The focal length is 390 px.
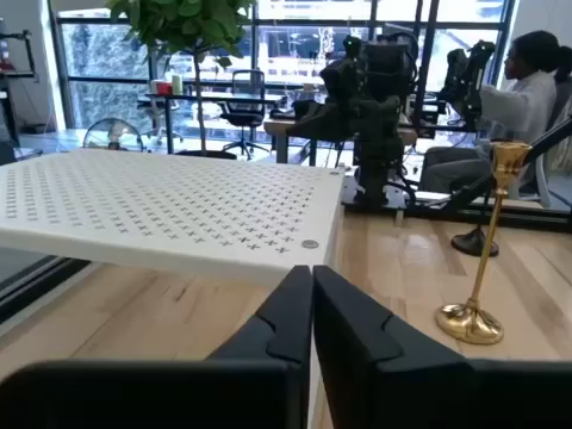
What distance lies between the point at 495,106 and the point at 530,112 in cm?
19.2

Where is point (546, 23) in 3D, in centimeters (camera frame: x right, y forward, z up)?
(256.6, 384.6, 188.6)

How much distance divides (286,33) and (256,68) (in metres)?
0.501

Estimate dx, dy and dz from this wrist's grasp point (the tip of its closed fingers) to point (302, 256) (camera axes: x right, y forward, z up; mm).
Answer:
(1, 95, -2)

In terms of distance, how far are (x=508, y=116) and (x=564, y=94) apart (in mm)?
326

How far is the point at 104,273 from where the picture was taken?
1.617 ft

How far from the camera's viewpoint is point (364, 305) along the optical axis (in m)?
0.079

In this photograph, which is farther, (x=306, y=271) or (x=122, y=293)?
(x=122, y=293)

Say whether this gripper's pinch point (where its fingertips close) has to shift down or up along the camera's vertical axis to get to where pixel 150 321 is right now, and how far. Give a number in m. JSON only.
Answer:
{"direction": "down", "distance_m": 0.092}

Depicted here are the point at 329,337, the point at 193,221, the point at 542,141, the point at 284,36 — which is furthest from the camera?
the point at 284,36

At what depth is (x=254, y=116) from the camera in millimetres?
4838

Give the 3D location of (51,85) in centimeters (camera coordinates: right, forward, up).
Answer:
(-284.5, 460.1, 156.8)

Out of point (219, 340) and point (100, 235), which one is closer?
point (100, 235)

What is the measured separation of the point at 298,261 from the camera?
20.0cm

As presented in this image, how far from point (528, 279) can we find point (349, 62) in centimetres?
40.5

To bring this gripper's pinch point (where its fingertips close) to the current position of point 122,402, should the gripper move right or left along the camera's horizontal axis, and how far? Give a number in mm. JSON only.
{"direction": "left", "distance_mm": 23}

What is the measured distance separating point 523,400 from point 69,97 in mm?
5591

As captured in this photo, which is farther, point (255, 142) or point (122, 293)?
point (255, 142)

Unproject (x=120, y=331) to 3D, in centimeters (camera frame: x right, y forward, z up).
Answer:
(-16.5, 37.9, -11.7)

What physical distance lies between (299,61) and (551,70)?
2699mm

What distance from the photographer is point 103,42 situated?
447.7 centimetres

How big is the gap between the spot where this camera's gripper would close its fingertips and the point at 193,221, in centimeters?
15.6

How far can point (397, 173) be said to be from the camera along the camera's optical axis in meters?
0.752

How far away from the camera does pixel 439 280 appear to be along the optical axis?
0.515 m

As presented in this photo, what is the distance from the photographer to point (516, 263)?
1.885 ft

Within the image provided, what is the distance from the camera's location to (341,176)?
14.79 inches

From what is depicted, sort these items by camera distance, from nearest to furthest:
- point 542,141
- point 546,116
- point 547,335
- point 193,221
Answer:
point 193,221, point 547,335, point 542,141, point 546,116
